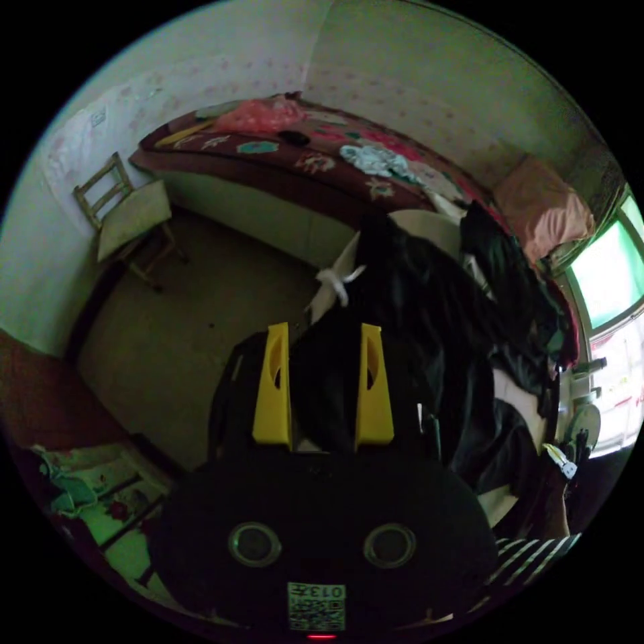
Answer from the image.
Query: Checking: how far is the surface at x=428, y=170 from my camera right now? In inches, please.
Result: 48.3 in
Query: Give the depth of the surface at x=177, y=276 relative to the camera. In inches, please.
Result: 54.8 in
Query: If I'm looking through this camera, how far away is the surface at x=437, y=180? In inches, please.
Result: 46.0 in
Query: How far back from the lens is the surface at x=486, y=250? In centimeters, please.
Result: 47.9 cm
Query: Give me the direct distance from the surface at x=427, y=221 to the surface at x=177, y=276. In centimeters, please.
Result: 194.6 cm
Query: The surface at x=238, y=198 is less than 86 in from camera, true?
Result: Yes
